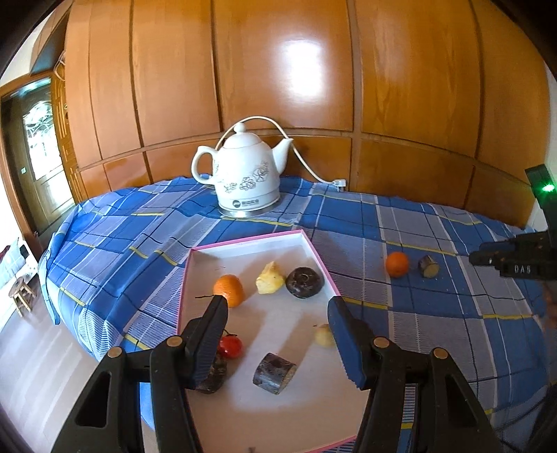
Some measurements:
How far away does the pink-rimmed white tray at column 316, row 414 sit from the point where this was shot? Answer in a sentence.
Answer:
Seen from the camera, the pink-rimmed white tray at column 316, row 414 lies at a depth of 0.152 m.
Which one's further back, the white ceramic kettle at column 246, row 167 or the dark round fruit at column 304, row 282? Answer in a sentence.
Answer:
Measured from the camera, the farther of the white ceramic kettle at column 246, row 167 and the dark round fruit at column 304, row 282 is the white ceramic kettle.
How wide does the hand have to open to take the dark round fruit at column 304, row 282? Answer in a sentence.
Answer:
The breadth of the dark round fruit at column 304, row 282 is about 0.042 m.
